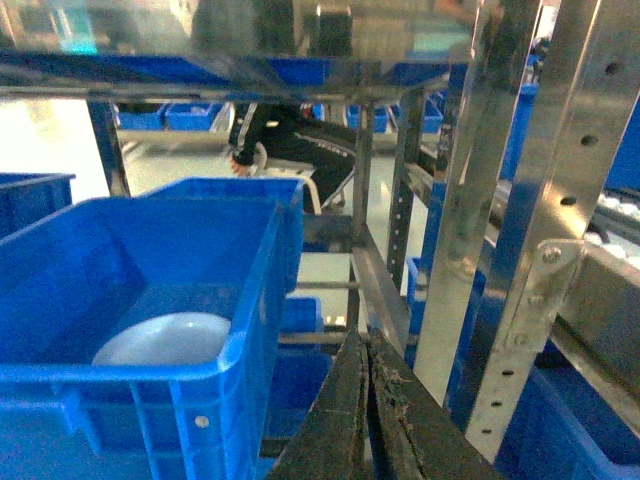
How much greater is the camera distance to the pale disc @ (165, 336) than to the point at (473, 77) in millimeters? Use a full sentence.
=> Depth-wise, the pale disc @ (165, 336) exceeds the point at (473, 77) by 319 mm.
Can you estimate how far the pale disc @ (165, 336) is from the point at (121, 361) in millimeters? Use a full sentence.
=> The 3D distance between the point at (121, 361) and the pale disc @ (165, 336) comes to 65 mm.
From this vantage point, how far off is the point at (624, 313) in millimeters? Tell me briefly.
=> The scene depth at the point at (624, 313) is 310 mm.
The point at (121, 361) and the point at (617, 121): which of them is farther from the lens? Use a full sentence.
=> Comparing the point at (617, 121) and the point at (121, 361), the more distant object is the point at (121, 361).
